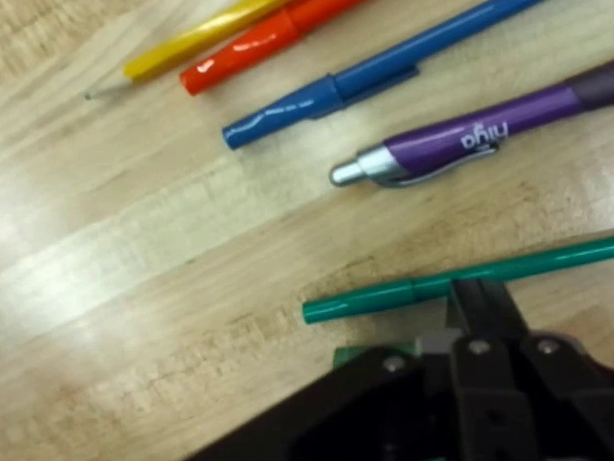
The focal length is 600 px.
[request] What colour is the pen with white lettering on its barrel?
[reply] Purple
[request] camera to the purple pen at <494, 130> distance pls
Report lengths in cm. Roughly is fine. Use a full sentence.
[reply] The purple pen at <494, 130> lies at roughly 18 cm from the camera.
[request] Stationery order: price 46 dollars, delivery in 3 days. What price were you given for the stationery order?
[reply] 46 dollars
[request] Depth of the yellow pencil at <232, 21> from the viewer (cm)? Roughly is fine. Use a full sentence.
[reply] Measured from the camera, the yellow pencil at <232, 21> is 19 cm away.
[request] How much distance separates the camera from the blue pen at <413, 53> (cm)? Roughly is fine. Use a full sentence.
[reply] The blue pen at <413, 53> sits 18 cm from the camera.
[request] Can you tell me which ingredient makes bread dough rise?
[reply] Yeast
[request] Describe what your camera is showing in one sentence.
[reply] Several colourful pens and a pencil lie on a light wooden surface, with part of a black gripper in view at the lower right.
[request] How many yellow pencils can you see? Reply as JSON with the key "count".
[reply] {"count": 1}
